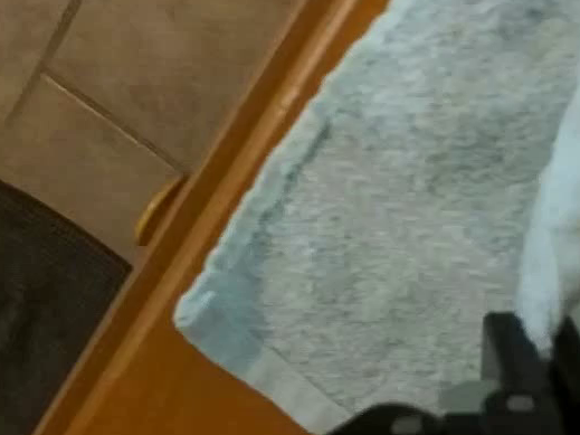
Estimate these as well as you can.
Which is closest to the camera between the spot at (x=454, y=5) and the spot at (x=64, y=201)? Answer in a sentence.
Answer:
The spot at (x=454, y=5) is in front.
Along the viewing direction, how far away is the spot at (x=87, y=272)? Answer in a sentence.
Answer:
Its depth is about 133.9 cm.
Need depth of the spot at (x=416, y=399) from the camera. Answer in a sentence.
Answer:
Its depth is about 23.1 cm.
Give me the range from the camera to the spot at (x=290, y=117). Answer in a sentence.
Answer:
The depth is 23.9 cm.
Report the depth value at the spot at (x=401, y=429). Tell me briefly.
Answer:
11.6 cm, roughly.
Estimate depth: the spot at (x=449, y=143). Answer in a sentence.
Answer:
It's about 21.7 cm away.
